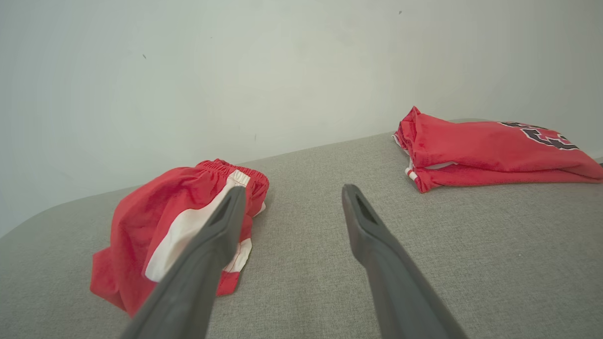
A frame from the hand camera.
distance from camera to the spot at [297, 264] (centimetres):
22.9
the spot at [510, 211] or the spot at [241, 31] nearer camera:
spot at [510, 211]
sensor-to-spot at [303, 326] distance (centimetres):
18.0
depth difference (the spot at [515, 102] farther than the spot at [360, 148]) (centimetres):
15.4
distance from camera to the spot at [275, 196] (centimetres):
33.5
